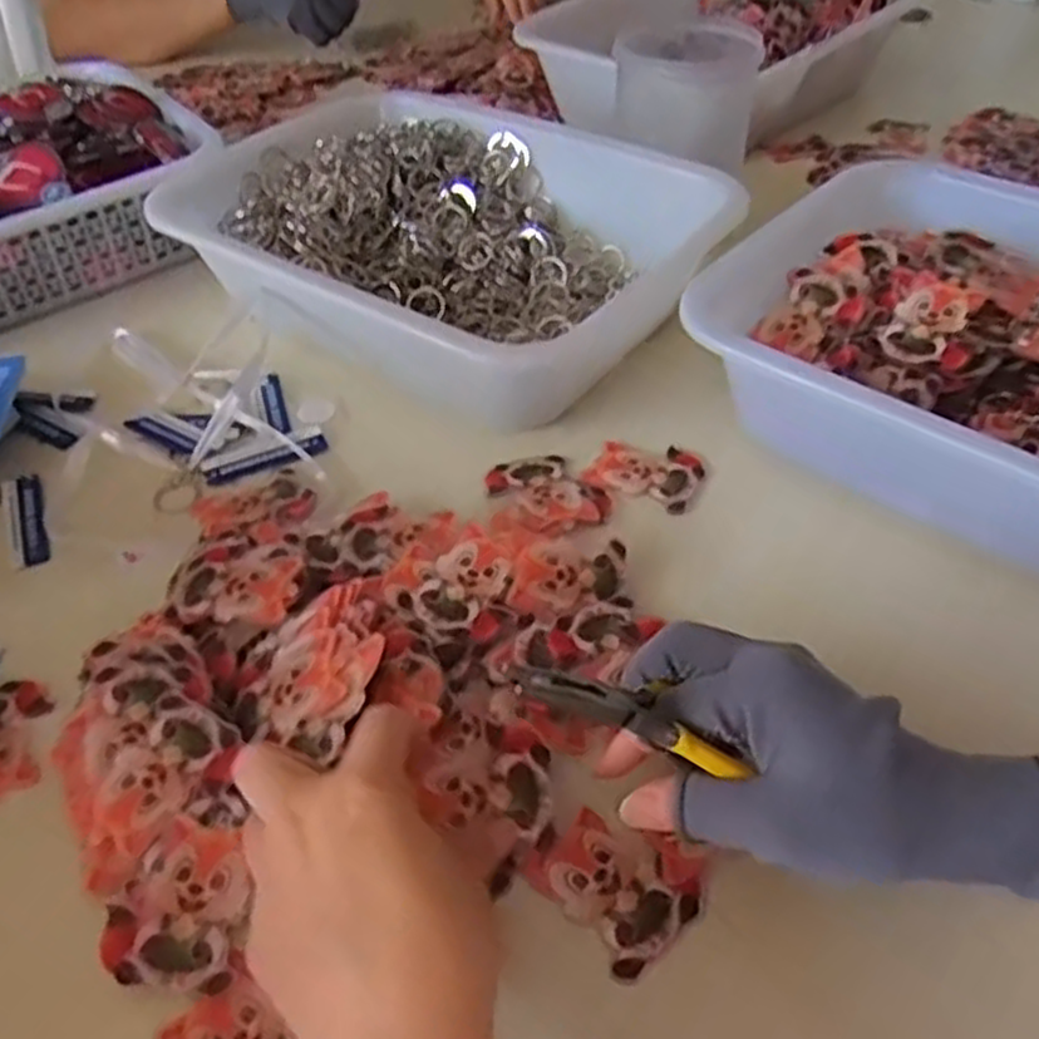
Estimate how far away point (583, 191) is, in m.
0.565
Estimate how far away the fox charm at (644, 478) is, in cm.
50.6
